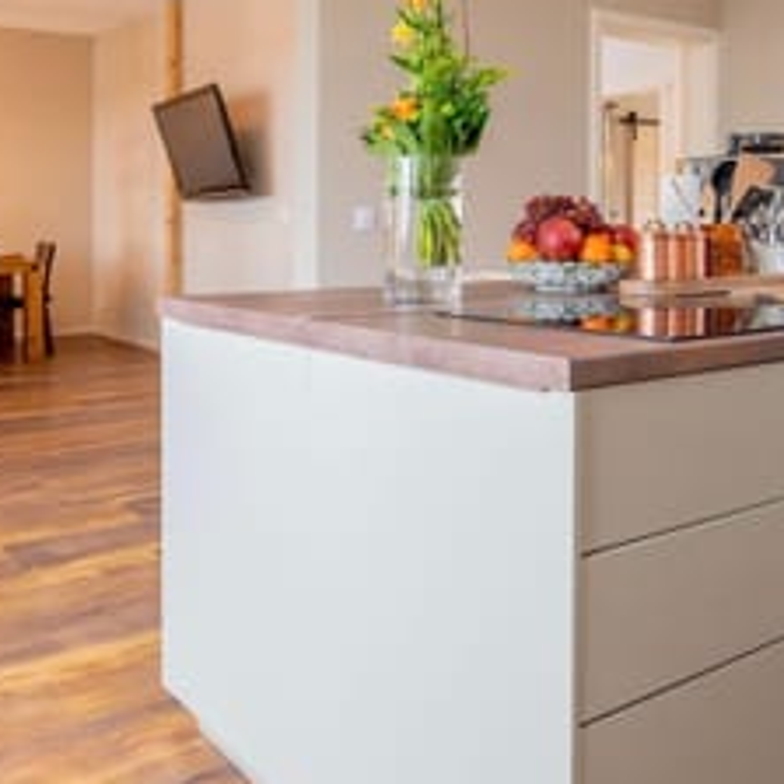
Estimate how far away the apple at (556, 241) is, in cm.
180.1
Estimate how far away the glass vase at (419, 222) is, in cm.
187.7
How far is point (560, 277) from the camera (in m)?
1.815
